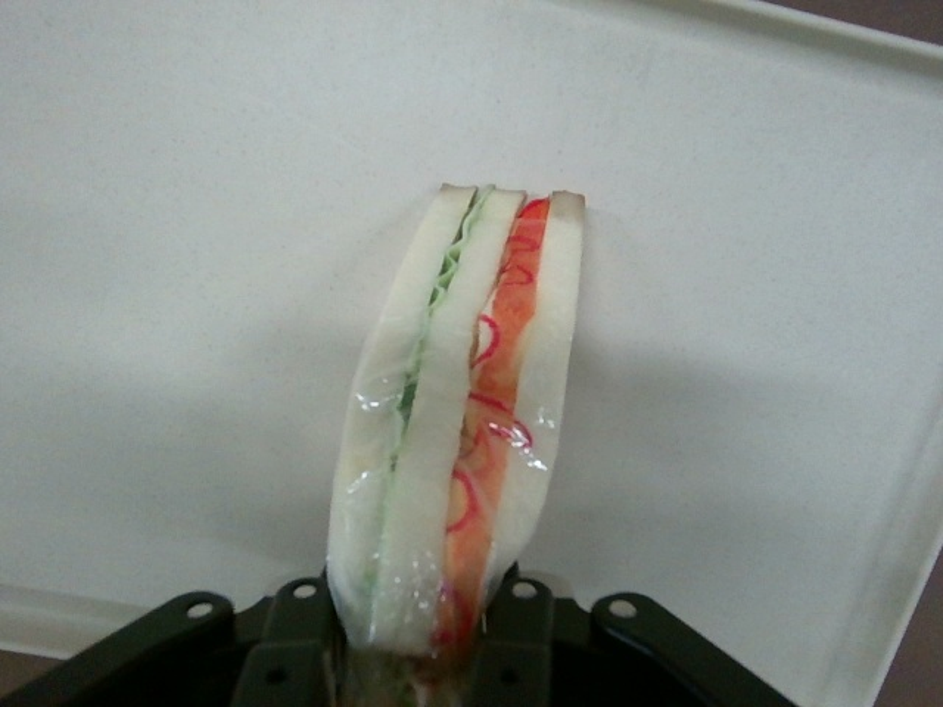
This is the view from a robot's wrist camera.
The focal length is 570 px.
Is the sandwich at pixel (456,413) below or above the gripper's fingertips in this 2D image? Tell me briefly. The sandwich at pixel (456,413) appears above the gripper's fingertips in the 2D image.
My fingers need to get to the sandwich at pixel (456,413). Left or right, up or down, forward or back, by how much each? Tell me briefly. It needs 0.8 centimeters right, 4.7 centimeters up and 3.2 centimeters back.
